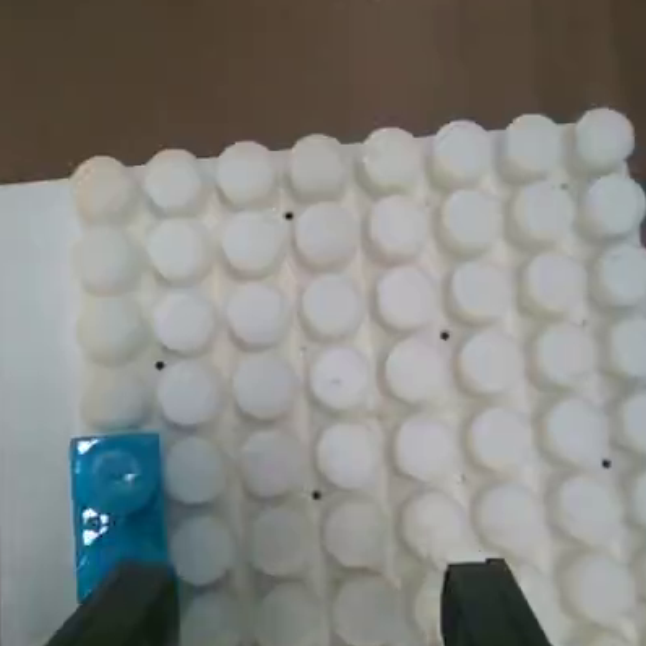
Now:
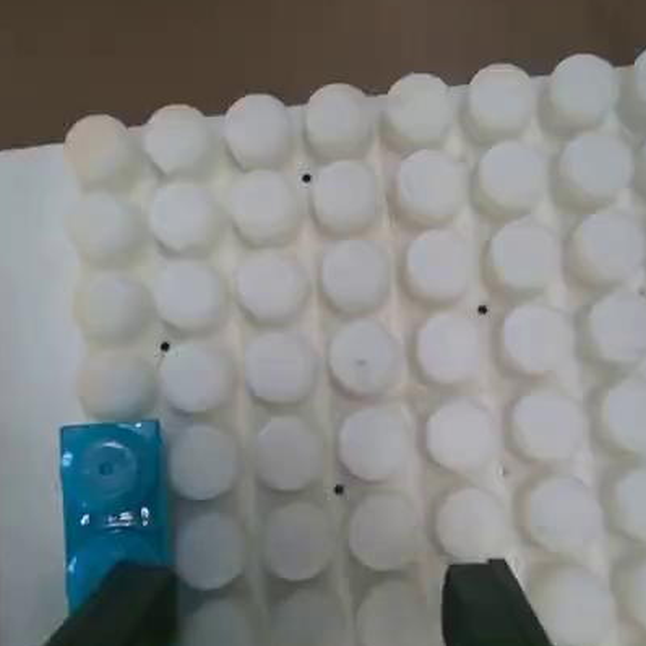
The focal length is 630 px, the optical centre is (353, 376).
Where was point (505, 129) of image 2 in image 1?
[465, 178]
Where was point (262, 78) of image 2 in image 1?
[251, 127]
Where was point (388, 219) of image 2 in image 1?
[362, 255]
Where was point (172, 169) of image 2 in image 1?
[169, 207]
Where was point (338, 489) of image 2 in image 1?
[316, 495]
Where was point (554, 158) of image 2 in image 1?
[507, 204]
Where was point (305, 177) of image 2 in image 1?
[288, 215]
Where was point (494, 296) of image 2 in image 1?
[454, 324]
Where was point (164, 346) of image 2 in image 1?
[159, 365]
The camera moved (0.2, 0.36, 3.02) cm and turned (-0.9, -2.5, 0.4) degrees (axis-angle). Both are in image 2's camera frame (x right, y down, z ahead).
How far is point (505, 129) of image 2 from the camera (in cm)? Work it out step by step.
Match in image 1: (465, 178)
Lens distortion: small
With the camera's turn undone = (465, 178) rotated by (0.9, 2.5, -0.4) degrees = (493, 164)
Shift in y = 164 − 129 = 35 px
Pixels from centre = 164 − 376 = -212 px
Depth = (focal length × move down − pixels from centre × move ahead) ÷ shift = (630 × 0.36 − (-212) × 3.02) ÷ 35 = (226.8 − (-640.24)) ÷ 35 = 867.04 ÷ 35 = 24.8 cm
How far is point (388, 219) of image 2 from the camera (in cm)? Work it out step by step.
Match in image 1: (362, 255)
Lens distortion: small
With the camera's turn undone = (362, 255) rotated by (0.9, 2.5, -0.4) degrees = (389, 244)
Shift in y = 244 − 219 = 25 px
Pixels from centre = 244 − 376 = -132 px
Depth = (focal length × move down − pixels from centre × move ahead) ÷ shift = (630 × 0.36 − (-132) × 3.02) ÷ 25 = (226.8 − (-398.64)) ÷ 25 = 625.44 ÷ 25 = 25.0 cm
